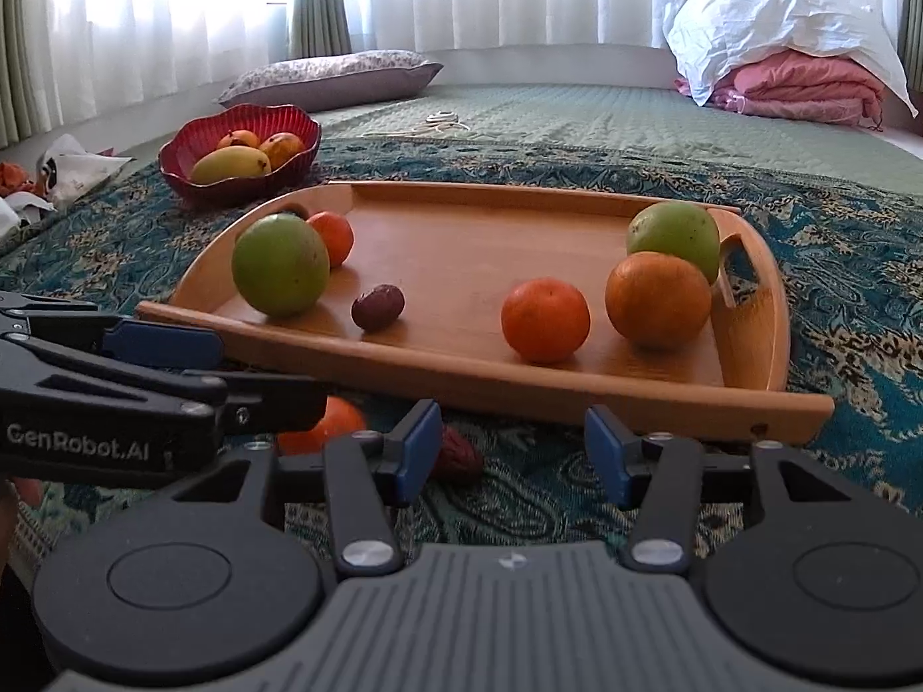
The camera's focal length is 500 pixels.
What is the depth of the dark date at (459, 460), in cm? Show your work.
Actual size: about 1.7 cm
Endpoints: (455, 482), (465, 437)
Apparent size = sqrt((465 - 455)^2 + (482 - 437)^2) = 46 px
Depth = focal length * actual size / apparent size = 500 * 1.7 / 46 = 18.5 cm
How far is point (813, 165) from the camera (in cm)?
66.2
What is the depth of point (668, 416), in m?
0.18
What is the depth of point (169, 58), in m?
1.06
